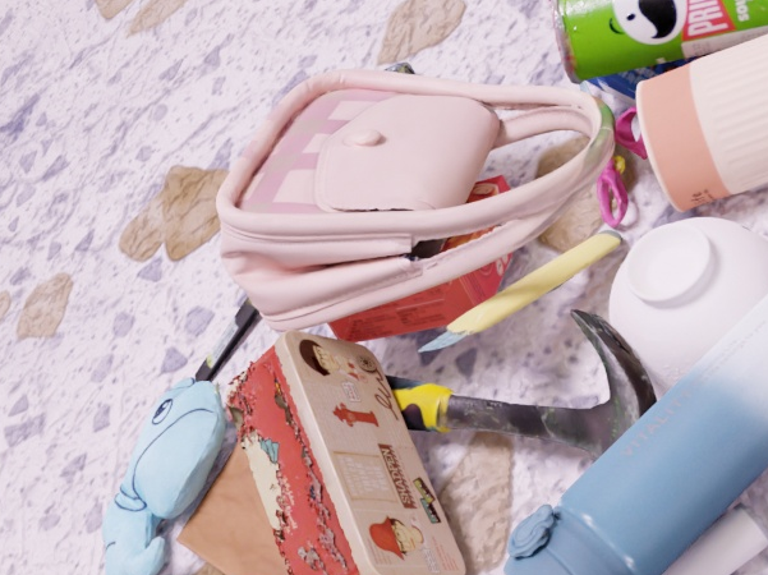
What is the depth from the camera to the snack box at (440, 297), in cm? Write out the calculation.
Edge pixels: (336, 337), (503, 177)
Real size parallel to the image plane ~ 15.4 cm
Size in pixels = sqrt((503 - 336)**2 + (337 - 177)**2) = 231 px
Focal length ~ 1170 px
Depth = focal length * real size / size in pixels = 1170 * 15.4 / 231 = 78.0 cm
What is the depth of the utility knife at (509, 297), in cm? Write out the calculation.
Edge pixels: (425, 352), (621, 232)
Real size parallel to the image plane ~ 13.8 cm
Size in pixels = sqrt((621 - 425)**2 + (352 - 232)**2) = 230 px
Depth = focal length * real size / size in pixels = 1170 * 13.8 / 230 = 70.2 cm
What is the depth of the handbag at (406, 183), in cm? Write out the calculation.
Edge pixels: (220, 243), (614, 117)
Real size parallel to the image plane ~ 25.3 cm
Size in pixels = sqrt((614 - 220)**2 + (243 - 117)**2) = 414 px
Depth = focal length * real size / size in pixels = 1170 * 25.3 / 414 = 71.5 cm
